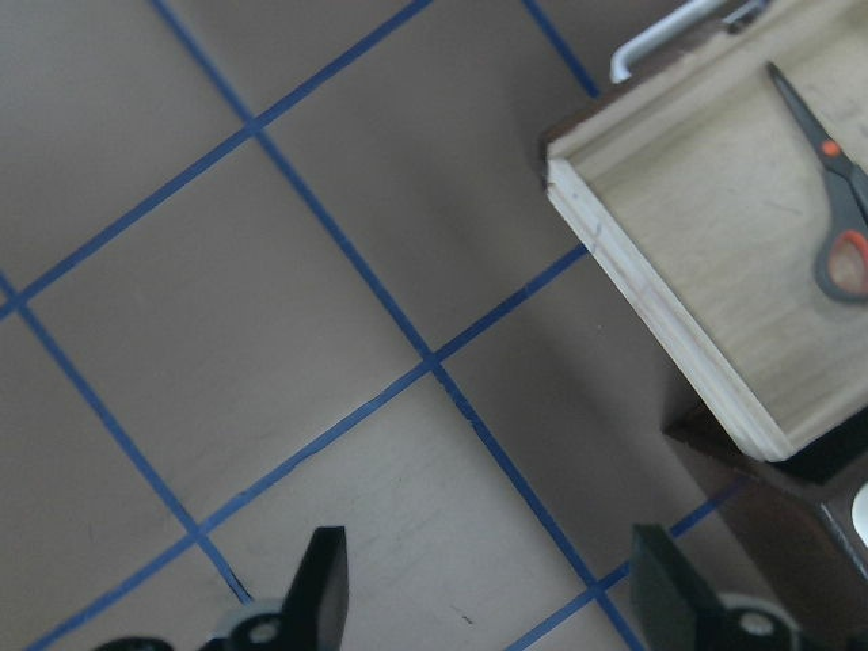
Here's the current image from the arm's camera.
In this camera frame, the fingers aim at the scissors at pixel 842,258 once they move up.
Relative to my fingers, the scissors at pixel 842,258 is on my right.
